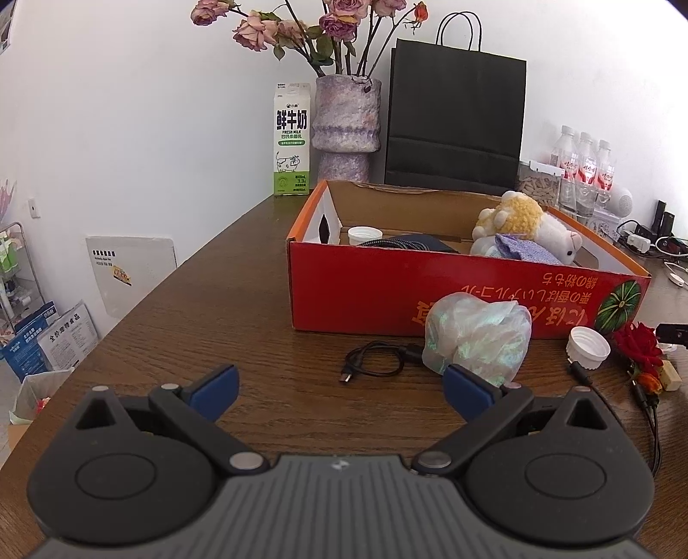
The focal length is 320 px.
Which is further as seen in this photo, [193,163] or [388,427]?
[193,163]

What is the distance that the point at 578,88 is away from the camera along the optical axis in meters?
0.487

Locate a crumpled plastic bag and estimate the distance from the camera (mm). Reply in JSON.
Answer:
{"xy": [475, 336], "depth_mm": 165}

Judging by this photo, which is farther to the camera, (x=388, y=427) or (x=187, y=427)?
(x=388, y=427)

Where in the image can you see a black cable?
[374, 366]

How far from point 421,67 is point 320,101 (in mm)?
200

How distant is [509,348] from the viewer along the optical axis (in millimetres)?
162

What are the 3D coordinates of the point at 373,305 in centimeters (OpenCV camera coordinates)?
(2.2, 1.2, 21.9)

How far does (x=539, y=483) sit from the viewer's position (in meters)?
0.045

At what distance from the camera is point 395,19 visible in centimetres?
49.8

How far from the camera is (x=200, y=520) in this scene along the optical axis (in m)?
0.039

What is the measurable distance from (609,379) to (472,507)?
241 mm

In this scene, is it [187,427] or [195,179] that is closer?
[187,427]

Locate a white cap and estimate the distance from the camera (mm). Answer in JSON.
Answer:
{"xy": [588, 346], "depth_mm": 201}

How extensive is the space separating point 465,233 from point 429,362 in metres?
0.285

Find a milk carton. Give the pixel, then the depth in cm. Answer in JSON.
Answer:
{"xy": [293, 140], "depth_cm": 57.4}

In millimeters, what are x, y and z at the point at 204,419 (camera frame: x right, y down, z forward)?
(-36, 34, 74)

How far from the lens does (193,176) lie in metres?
0.731

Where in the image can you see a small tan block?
(671, 381)

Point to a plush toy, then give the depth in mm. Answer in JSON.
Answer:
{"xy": [529, 224], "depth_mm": 299}

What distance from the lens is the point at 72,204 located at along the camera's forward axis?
809 mm

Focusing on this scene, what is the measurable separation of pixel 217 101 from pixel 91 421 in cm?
77.7

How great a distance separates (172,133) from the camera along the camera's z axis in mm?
677
